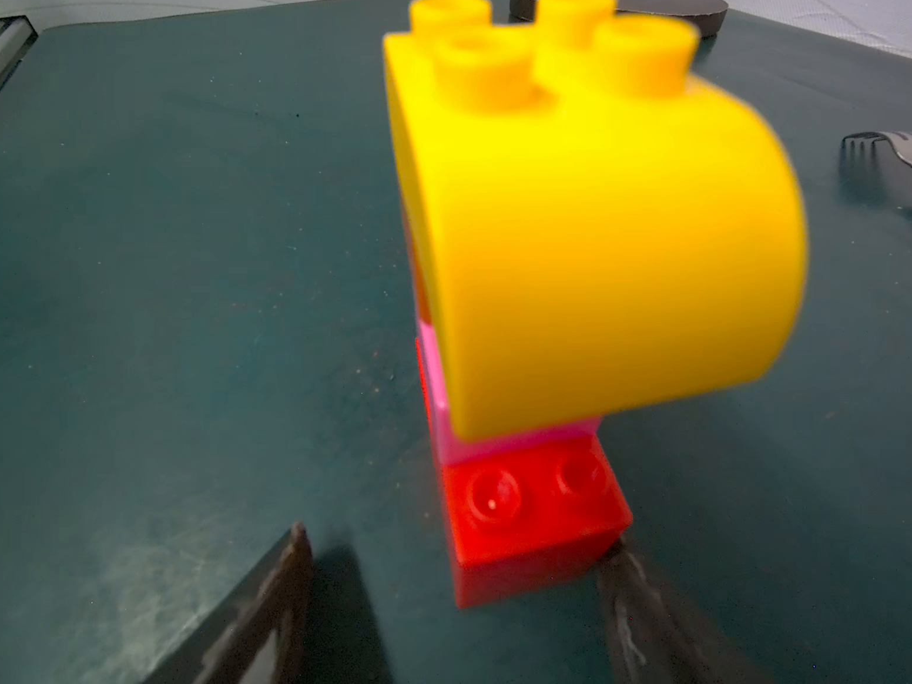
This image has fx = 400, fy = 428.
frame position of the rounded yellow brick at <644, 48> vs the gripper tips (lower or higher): higher
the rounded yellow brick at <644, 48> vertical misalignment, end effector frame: 0.094 metres up
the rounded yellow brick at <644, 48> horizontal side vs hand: right
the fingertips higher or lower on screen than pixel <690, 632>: higher
